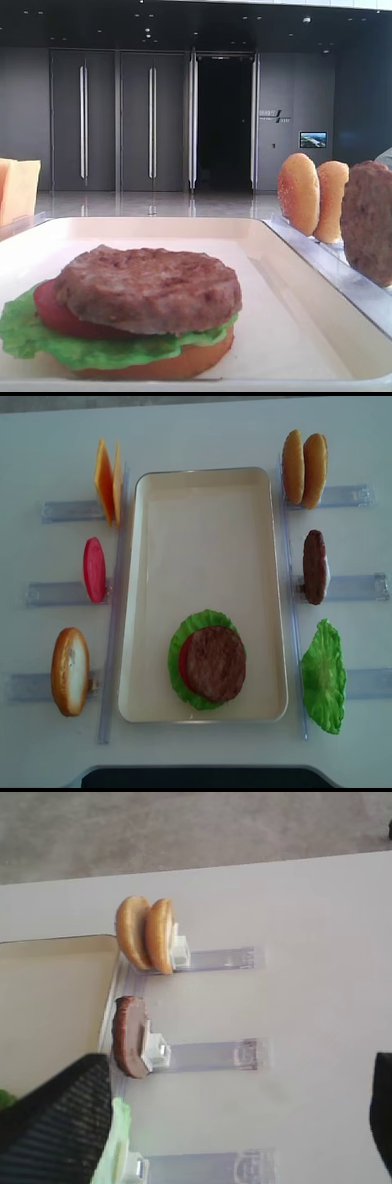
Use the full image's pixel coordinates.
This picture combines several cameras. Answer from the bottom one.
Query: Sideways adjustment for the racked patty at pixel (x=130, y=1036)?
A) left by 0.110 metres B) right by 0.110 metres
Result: A
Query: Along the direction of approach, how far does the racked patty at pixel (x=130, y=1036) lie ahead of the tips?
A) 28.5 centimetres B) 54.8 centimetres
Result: A
